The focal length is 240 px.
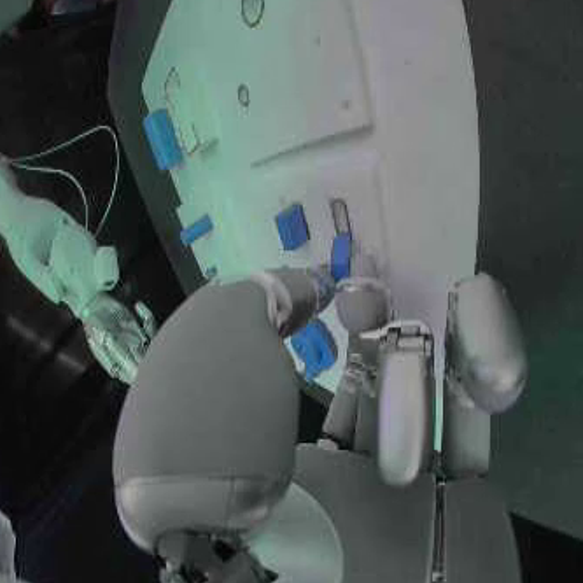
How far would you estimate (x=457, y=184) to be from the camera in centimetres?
9.0

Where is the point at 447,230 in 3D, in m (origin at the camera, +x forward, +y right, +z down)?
(0.103, 0.078, -0.026)

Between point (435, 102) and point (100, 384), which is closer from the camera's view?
point (435, 102)

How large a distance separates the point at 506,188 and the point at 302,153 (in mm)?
118

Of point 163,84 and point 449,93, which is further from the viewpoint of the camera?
point 163,84

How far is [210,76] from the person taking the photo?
16.2 centimetres

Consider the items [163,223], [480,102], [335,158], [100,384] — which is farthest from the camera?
[100,384]

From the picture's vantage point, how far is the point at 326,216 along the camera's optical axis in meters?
0.151

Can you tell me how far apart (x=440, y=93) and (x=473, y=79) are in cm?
1.6

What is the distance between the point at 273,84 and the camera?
12.6 centimetres

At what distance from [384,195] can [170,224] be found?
0.475 meters

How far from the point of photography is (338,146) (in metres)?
0.126

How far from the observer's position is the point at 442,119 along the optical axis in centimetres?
8.2

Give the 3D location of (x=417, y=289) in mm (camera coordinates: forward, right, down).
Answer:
(132, 76, -2)

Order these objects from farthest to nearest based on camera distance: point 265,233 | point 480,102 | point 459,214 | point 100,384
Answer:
point 100,384 > point 265,233 > point 459,214 > point 480,102

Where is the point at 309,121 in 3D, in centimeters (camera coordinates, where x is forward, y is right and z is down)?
(12.3, 0.9, -7.8)

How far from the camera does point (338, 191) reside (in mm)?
136

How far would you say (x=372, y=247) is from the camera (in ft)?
0.447

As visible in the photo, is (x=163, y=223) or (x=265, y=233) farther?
(x=163, y=223)

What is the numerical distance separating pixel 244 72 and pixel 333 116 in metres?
0.076

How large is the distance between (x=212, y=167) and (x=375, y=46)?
0.629ft

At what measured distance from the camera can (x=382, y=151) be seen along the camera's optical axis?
0.109 metres

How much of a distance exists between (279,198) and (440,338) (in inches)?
5.53
